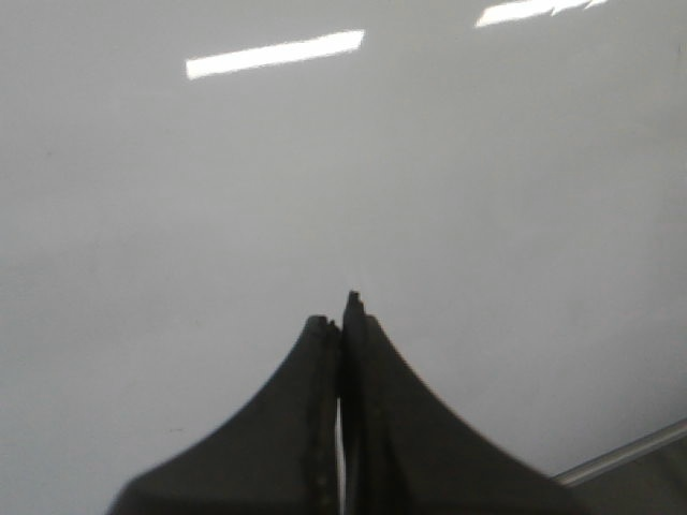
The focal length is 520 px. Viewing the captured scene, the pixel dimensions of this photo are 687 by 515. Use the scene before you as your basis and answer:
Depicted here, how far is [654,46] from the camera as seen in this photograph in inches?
15.30

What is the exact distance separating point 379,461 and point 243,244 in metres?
0.261

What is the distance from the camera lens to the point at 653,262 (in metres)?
0.435

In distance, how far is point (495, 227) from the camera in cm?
37.8

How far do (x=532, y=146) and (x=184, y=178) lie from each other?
0.238 meters

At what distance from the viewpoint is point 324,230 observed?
337mm

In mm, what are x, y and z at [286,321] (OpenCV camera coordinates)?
(-38, 57, 342)

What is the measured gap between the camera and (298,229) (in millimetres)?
331

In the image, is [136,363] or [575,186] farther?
[575,186]

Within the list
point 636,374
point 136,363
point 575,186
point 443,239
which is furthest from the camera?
point 636,374

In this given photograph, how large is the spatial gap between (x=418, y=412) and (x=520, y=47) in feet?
1.083

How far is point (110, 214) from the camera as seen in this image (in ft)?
0.965

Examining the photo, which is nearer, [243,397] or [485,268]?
[243,397]

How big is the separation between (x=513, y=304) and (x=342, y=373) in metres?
0.312

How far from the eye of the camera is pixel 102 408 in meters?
0.317

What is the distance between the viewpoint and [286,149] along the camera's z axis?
1.041 ft

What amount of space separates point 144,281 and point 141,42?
5.21 inches

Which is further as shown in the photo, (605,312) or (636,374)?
(636,374)

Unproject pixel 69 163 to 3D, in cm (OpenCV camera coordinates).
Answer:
(-14.6, -3.7, 28.2)

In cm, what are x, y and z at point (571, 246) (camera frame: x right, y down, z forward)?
(17.3, 1.0, 40.4)

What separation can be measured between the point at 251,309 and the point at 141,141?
0.120 m

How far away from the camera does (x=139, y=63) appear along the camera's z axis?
11.11 inches

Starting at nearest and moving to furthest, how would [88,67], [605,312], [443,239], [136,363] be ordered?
[88,67] < [136,363] < [443,239] < [605,312]
